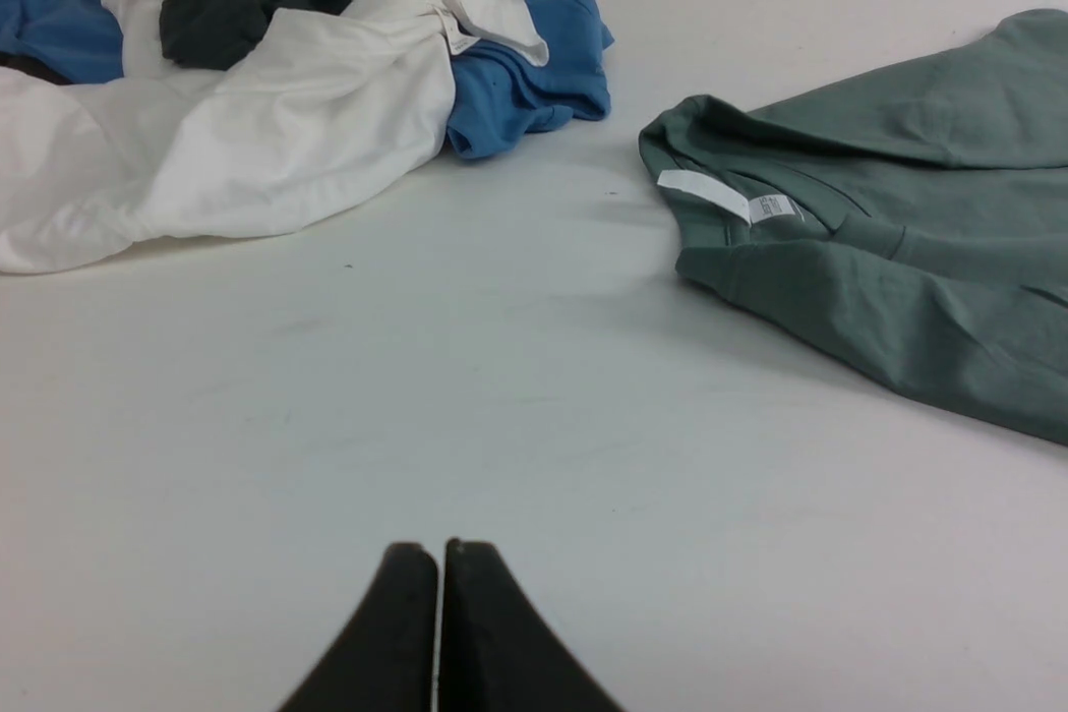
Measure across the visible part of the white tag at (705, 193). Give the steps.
Actual size ≈ 6.1 cm
Edge pixels: (657, 181), (786, 215)
Apparent size = sqrt((786 - 657)^2 + (215 - 181)^2) = 133 px
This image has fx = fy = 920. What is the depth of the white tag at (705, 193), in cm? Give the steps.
Distance from the camera = focal length * actual size / apparent size = 920 * 6.1 / 133 = 42.2 cm
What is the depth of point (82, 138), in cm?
47.5
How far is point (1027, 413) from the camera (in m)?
0.32
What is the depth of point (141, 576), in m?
0.29
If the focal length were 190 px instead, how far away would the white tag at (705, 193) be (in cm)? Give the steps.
Distance from the camera = focal length * actual size / apparent size = 190 * 6.1 / 133 = 8.7 cm
